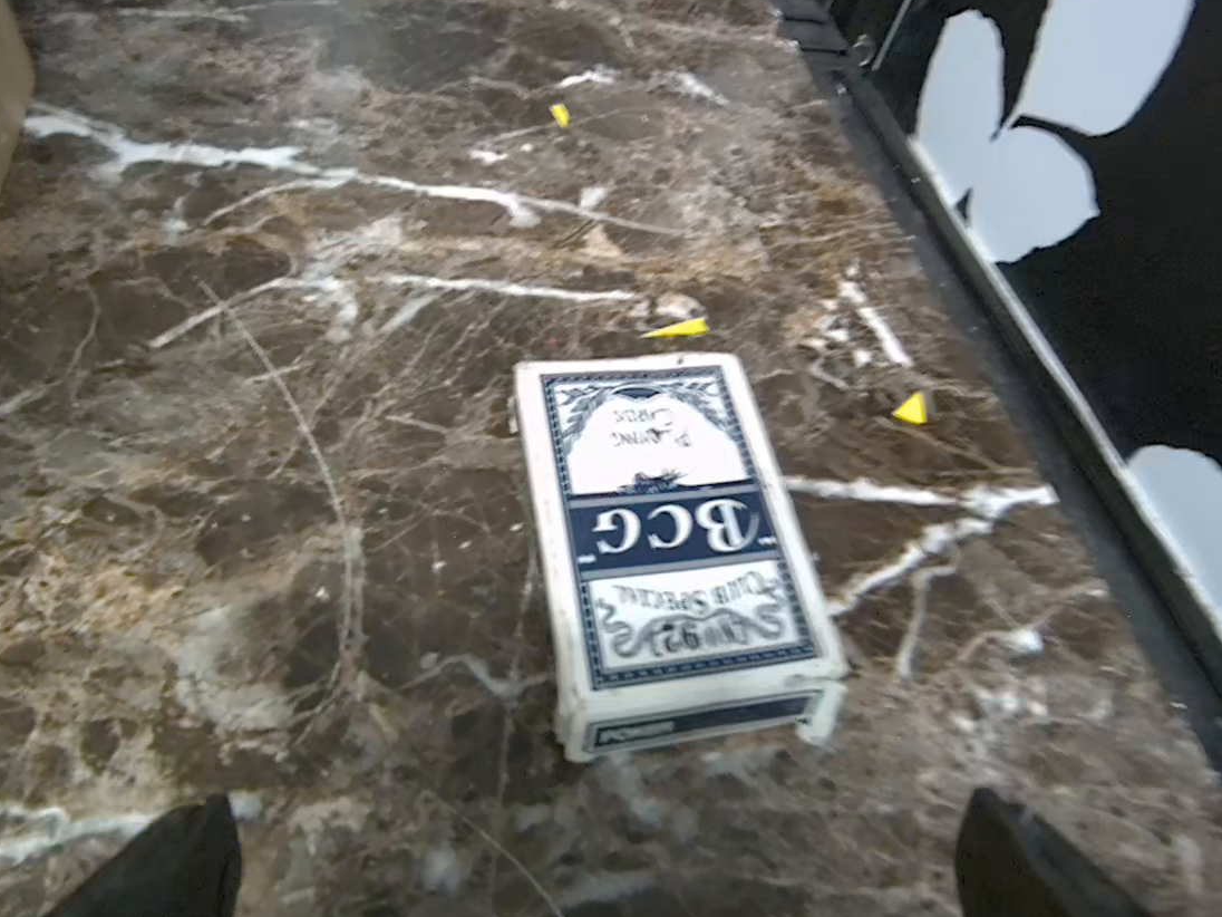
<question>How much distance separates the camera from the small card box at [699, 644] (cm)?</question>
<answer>16.9 cm</answer>
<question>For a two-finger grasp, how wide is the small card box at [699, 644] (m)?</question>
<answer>0.064 m</answer>
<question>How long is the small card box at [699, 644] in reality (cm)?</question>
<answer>9.3 cm</answer>
